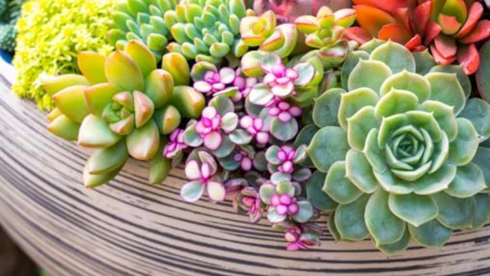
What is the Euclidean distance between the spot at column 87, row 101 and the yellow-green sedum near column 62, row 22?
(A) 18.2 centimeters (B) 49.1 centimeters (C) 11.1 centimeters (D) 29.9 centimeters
C
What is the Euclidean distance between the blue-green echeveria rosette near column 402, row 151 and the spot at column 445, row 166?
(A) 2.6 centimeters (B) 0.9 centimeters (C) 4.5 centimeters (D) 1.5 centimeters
A
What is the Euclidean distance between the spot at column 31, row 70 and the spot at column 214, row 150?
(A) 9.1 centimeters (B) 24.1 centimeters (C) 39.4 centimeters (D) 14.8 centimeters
D
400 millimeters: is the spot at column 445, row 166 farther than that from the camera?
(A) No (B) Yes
B
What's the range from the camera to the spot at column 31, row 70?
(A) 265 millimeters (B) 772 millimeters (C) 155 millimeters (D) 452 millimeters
B
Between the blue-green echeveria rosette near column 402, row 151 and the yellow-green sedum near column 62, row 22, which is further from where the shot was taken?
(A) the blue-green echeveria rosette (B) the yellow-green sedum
B
